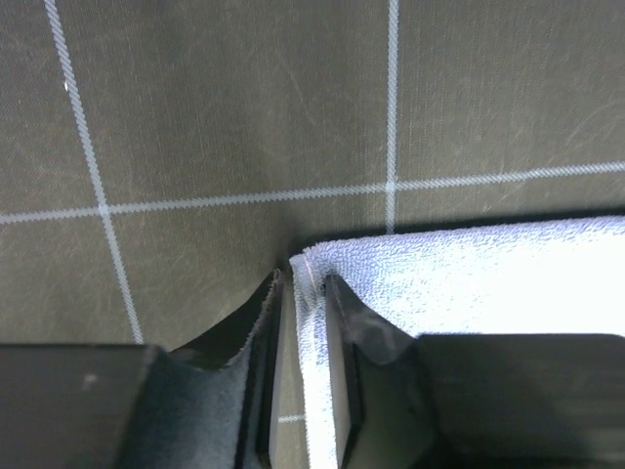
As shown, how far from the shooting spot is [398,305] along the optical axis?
6.23 inches

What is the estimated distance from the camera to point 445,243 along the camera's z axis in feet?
0.493

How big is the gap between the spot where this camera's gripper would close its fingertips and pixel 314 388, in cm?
5.2

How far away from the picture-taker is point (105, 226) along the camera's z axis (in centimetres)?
13.8

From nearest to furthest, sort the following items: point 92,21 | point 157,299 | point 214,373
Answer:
point 214,373, point 92,21, point 157,299

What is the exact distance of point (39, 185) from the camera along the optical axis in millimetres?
130

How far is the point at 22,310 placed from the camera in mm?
147

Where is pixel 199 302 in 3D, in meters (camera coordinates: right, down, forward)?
(-0.045, 0.026, 0.153)

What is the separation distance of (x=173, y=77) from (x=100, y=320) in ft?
0.322

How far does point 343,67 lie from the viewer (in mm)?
126

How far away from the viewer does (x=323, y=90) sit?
128mm

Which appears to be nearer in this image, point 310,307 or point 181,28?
point 181,28

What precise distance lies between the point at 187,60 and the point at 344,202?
71 mm

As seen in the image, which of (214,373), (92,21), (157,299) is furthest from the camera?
(157,299)

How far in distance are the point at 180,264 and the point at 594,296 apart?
0.572 feet

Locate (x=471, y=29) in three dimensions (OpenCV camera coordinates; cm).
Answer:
(5.2, -6.9, 12.6)

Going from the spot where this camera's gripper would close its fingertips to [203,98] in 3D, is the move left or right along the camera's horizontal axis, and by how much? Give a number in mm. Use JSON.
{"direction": "left", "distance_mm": 33}

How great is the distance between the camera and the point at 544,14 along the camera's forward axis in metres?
0.126

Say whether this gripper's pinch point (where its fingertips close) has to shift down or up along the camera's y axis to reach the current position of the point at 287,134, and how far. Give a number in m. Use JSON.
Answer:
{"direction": "up", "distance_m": 0.054}

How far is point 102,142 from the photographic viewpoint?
127 mm

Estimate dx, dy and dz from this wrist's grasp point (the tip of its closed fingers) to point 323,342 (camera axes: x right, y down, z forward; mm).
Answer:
(8, 26, 11)

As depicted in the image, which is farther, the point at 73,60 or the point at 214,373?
the point at 73,60

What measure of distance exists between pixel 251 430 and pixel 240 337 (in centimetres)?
2.4

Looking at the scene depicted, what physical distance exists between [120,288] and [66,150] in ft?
0.175

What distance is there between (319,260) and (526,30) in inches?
4.19

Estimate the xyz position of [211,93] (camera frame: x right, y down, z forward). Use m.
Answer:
(-0.033, -0.047, 0.125)

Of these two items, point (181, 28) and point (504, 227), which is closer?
point (181, 28)
